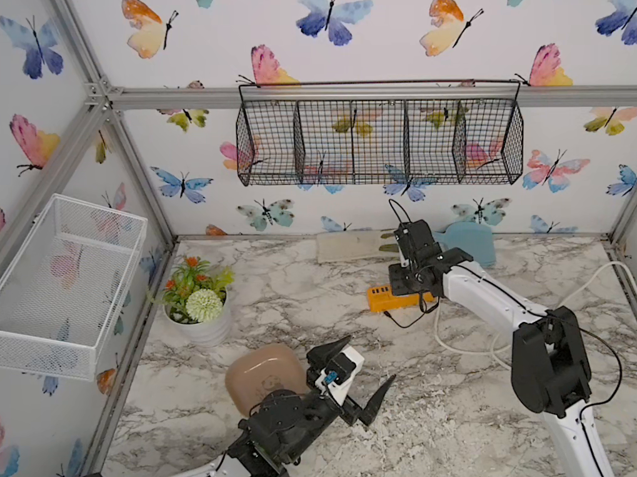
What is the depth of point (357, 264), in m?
1.181
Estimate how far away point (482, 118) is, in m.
0.968
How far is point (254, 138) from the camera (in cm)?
100.4
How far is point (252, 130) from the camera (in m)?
0.987
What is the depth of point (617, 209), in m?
1.199
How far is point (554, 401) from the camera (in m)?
0.627
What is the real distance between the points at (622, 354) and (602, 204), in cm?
39.3
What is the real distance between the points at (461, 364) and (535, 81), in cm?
60.0
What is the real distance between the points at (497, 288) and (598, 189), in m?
0.639
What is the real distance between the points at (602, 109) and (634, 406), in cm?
62.0
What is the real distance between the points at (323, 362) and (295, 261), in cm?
51.9
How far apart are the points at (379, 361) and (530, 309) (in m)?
0.424
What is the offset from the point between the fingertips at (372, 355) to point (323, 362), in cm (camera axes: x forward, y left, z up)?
-5.2, 7.5, -0.2
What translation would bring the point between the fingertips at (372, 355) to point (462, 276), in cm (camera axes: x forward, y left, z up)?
-2.7, -14.1, 12.7
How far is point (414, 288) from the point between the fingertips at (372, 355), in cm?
19.9
